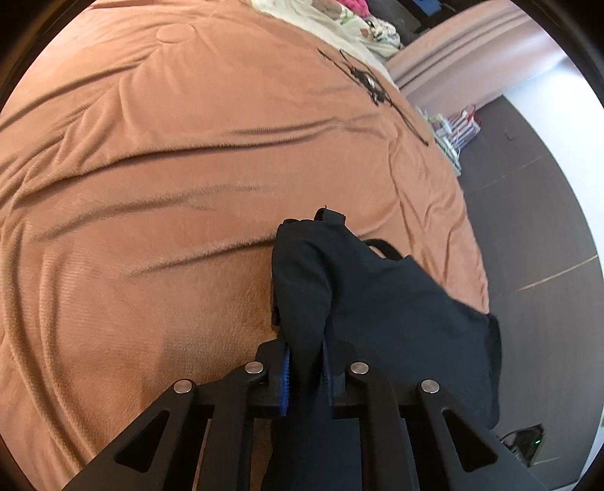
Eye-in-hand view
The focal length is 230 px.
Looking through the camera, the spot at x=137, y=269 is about 10.0 cm away.
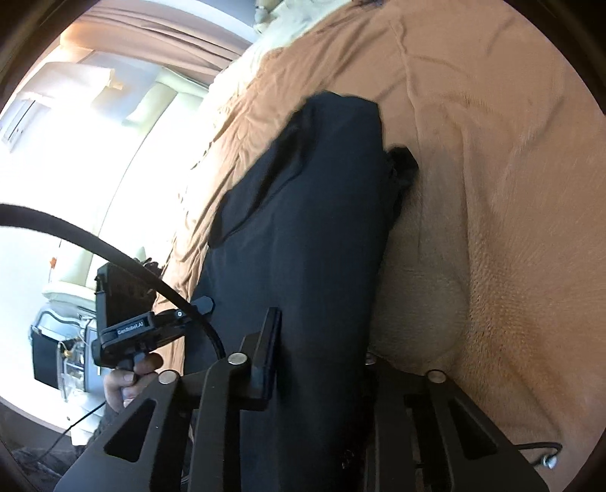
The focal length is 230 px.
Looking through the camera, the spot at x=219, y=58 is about 101.9 cm away.
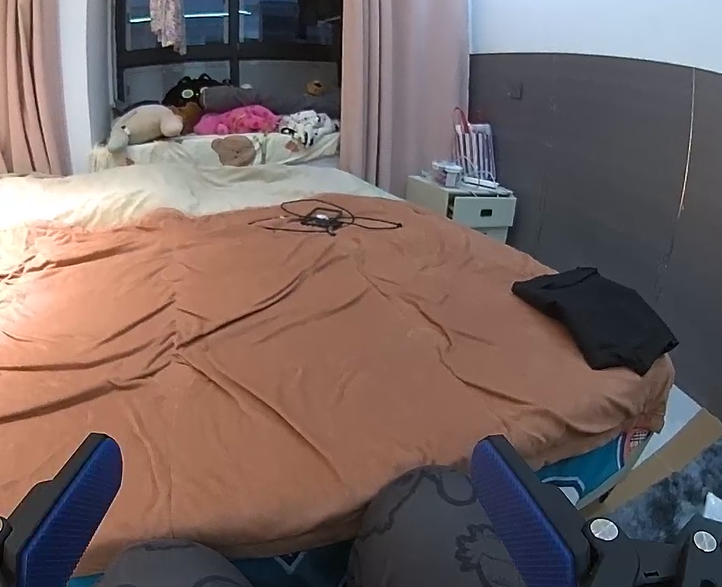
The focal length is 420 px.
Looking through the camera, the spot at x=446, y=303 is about 74.5 cm away.
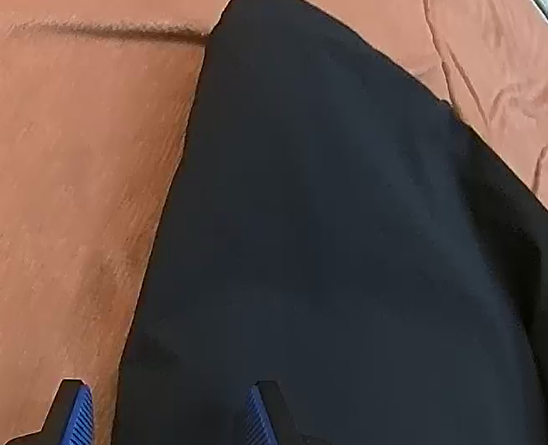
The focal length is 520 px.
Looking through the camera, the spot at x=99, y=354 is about 13.1 cm away.
